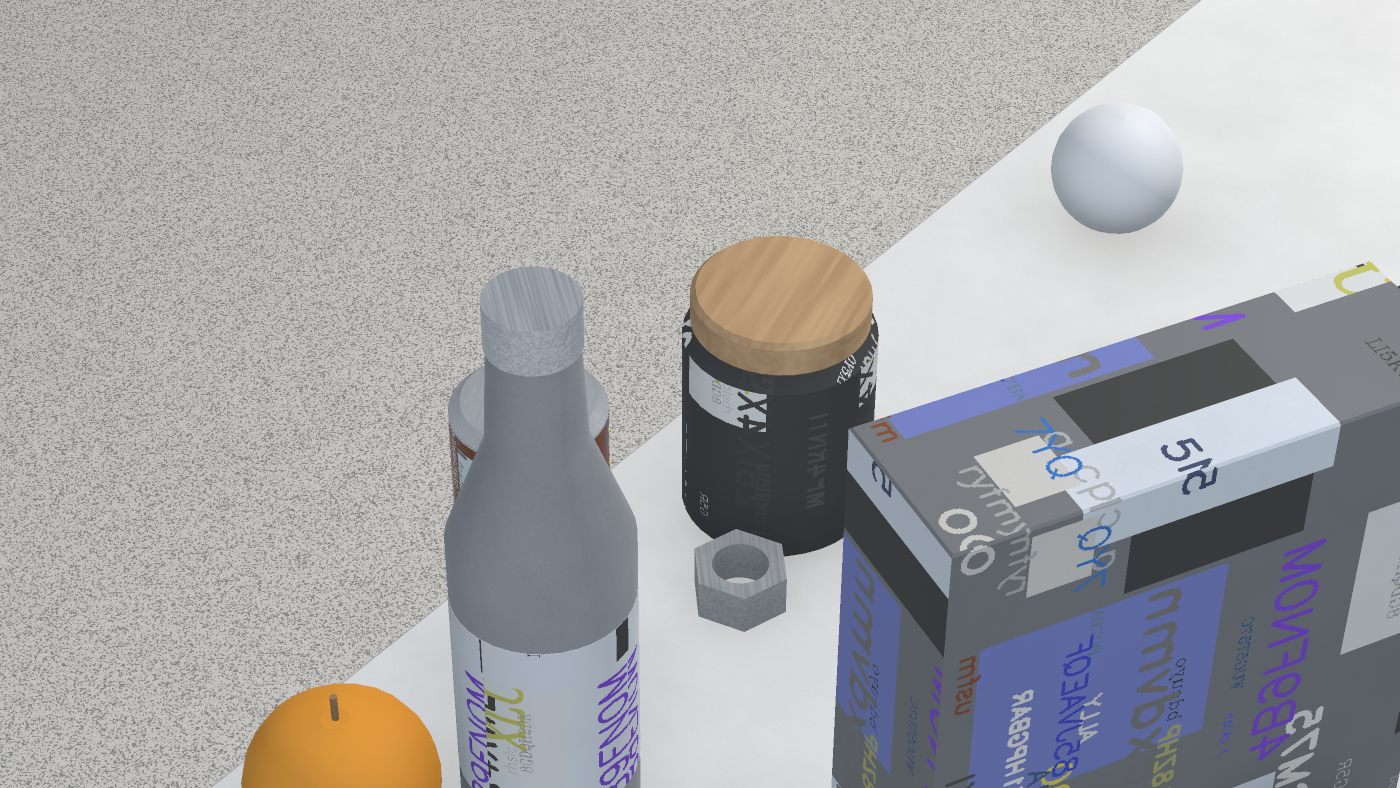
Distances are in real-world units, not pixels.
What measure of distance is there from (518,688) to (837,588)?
8.17 inches

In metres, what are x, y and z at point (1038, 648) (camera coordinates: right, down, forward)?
(0.095, 0.072, 0.855)

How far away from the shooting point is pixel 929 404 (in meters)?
0.860

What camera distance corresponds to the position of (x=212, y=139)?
7.764ft

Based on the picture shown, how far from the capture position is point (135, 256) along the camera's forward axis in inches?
88.71

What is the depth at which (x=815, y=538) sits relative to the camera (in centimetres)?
112.3

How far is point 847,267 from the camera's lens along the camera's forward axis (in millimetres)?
1098

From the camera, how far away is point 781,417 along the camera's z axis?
3.546ft

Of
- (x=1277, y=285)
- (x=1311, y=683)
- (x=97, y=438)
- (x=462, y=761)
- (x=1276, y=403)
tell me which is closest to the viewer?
(x=1276, y=403)

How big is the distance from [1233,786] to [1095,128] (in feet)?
1.273

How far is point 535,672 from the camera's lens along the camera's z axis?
3.078 feet

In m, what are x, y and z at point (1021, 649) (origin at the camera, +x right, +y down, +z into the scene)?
(0.090, 0.072, 0.851)

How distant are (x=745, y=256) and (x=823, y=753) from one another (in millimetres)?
183

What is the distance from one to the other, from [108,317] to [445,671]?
1172 millimetres

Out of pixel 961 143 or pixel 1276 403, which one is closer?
pixel 1276 403

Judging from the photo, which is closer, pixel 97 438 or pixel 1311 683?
pixel 1311 683

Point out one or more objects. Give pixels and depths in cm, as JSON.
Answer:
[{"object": "ball", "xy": [1117, 168], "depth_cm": 124.7}, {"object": "jar", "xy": [775, 389], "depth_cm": 107.4}]

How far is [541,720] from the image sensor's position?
95.2cm
